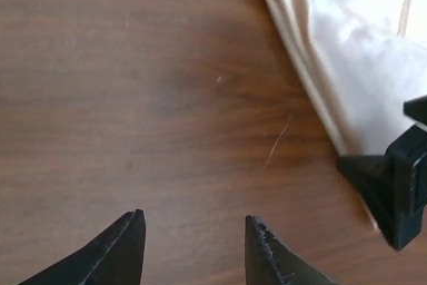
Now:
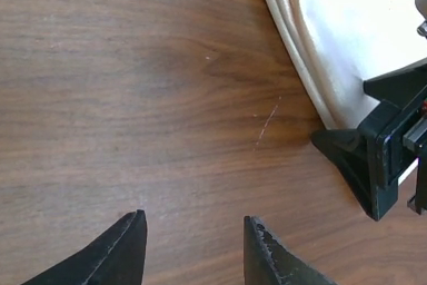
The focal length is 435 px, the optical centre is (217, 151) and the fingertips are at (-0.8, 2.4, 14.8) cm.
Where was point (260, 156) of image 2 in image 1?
[270, 174]
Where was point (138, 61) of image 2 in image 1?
[153, 82]
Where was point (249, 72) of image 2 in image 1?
[260, 93]
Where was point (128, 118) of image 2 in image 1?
[142, 136]
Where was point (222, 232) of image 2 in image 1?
[232, 247]
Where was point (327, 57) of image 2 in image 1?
[337, 79]
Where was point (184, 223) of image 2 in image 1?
[194, 238]
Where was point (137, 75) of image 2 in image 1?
[151, 95]
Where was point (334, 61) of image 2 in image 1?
[343, 84]
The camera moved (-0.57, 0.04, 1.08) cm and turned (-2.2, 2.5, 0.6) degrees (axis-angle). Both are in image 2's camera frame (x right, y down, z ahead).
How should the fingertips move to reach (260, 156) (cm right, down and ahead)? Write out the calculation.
Match in image 1: (270, 174)
Lens distortion: small
Without the rotation = (270, 174) rotated by (2.2, -2.5, -0.6) degrees = (251, 157)
Shift in x = 251 - 260 = -9 px, too small to triangulate
Depth ~ 31.8 cm
Right of the camera = (x - centre x) * depth / focal length = (260 - 217) * 31.8 / 435 = 3.1 cm
Down from the camera = (y - centre y) * depth / focal length = (156 - 151) * 31.8 / 435 = 0.4 cm
Offset = (right, down, depth) - fingertips = (3.1, 0.4, 31.8) - (-0.8, 2.4, 14.8) = (3.9, -2.0, 17.0) cm
Is that point where the fingertips would close? no
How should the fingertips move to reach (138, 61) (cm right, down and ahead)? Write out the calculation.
Match in image 1: (153, 82)
Lens distortion: small
Without the rotation = (153, 82) rotated by (2.2, -2.5, -0.6) degrees = (132, 65)
Shift in x = 132 - 138 = -6 px, too small to triangulate
Depth ~ 26.1 cm
Right of the camera = (x - centre x) * depth / focal length = (138 - 217) * 26.1 / 435 = -4.7 cm
Down from the camera = (y - centre y) * depth / focal length = (61 - 151) * 26.1 / 435 = -5.4 cm
Offset = (right, down, depth) - fingertips = (-4.7, -5.4, 26.1) - (-0.8, 2.4, 14.8) = (-3.9, -7.8, 11.3) cm
Is that point where the fingertips would close? no
